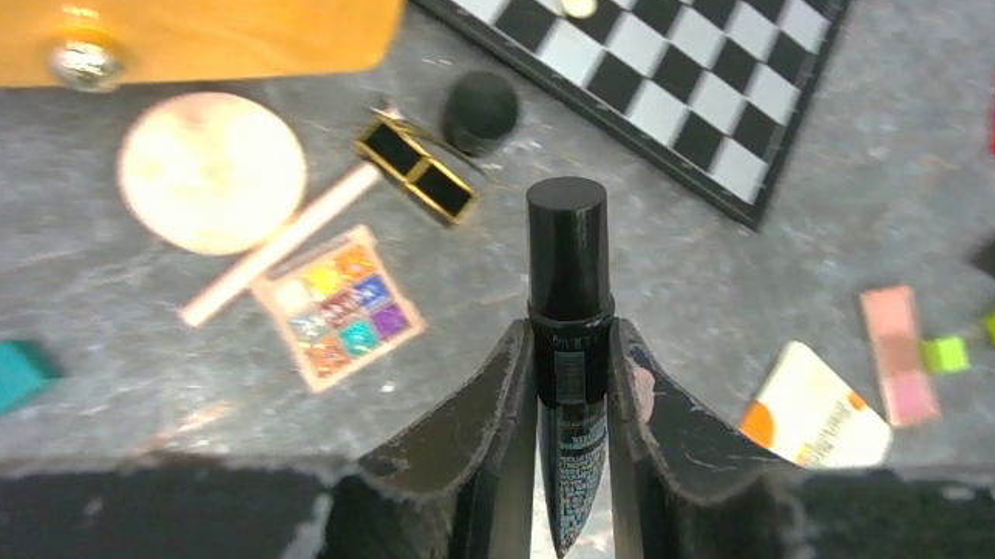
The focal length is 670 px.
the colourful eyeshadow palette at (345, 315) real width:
6.6 centimetres
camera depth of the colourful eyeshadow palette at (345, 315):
37.4 centimetres
